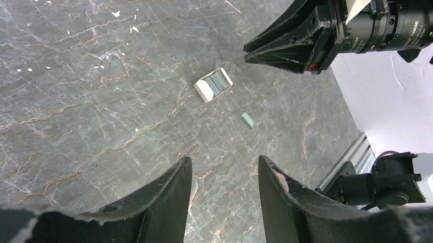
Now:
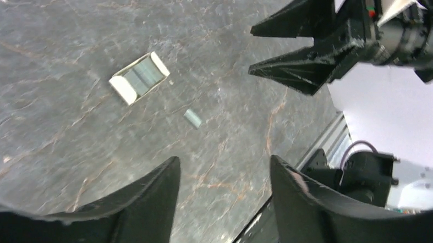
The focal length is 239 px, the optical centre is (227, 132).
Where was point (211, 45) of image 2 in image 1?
[256, 68]
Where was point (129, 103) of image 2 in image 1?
[205, 102]
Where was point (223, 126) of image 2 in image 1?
[269, 129]
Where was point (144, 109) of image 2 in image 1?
[215, 108]
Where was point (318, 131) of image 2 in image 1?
[344, 146]
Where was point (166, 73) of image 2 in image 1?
[231, 83]
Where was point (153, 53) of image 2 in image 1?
[222, 68]
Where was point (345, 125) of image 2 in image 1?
[368, 145]
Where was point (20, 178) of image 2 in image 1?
[143, 144]
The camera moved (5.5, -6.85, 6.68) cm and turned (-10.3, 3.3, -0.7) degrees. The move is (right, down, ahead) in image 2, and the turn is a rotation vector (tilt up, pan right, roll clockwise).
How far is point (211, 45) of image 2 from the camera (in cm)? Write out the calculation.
Same point in image 1: (256, 68)
Lens distortion: small
Without the rotation = (256, 68) rotated by (10.3, -3.3, 0.7) degrees = (245, 20)
Parallax in x = 245 - 211 = 34 px
Pixels from centre = 245 - 227 = 18 px
Depth = (focal length * move right - pixels from centre * move ahead) / parallax = (239 * 5.5 - 18 * 6.68) / 34 = (1314.5 - 120.24) / 34 = 1194.26 / 34 = 35.1 cm
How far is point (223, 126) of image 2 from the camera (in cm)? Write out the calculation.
Same point in image 1: (269, 129)
Lens distortion: small
Without the rotation = (269, 129) rotated by (10.3, -3.3, 0.7) degrees = (256, 86)
Parallax in y = 86 - 126 = -40 px
Pixels from centre = 86 - 132 = -46 px
Depth = (focal length * move down - pixels from centre * move ahead) / parallax = (239 * (-6.85) - (-46) * 6.68) / (-40) = (-1637.15 - (-307.28)) / (-40) = -1329.87 / (-40) = 33.2 cm
